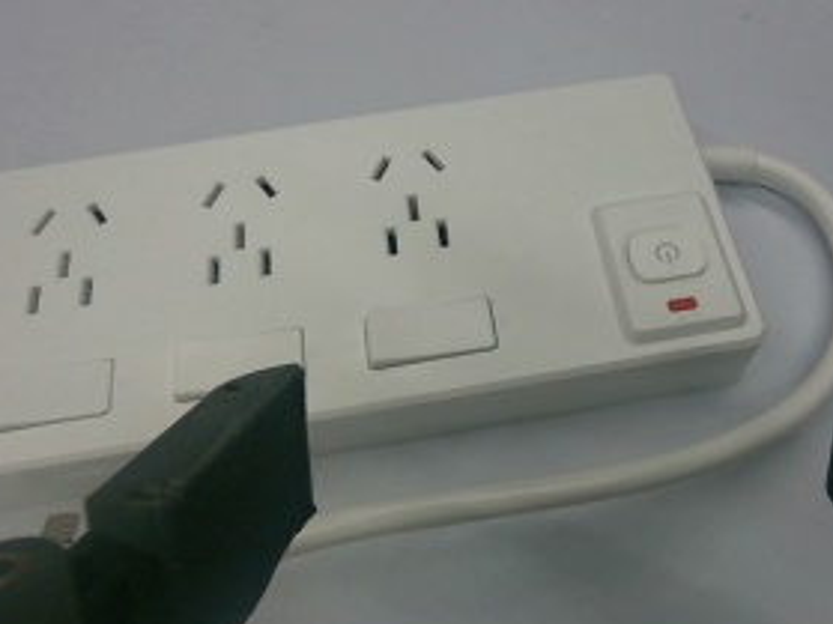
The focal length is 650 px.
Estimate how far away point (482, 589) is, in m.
0.151
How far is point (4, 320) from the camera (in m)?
0.156
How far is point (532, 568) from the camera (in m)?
0.152
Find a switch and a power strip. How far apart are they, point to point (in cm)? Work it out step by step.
Switch: pixel (425, 332), depth ≈ 15.0 cm
Power strip: pixel (470, 252), depth ≈ 15.9 cm
Difference across the image ≈ 2.2 cm
Depth difference = 15.9 - 15.0 = 0.9 cm
Straight-line distance = √(difference across the image² + depth difference²) = √(2.2² + 0.9²) = 2.4 cm
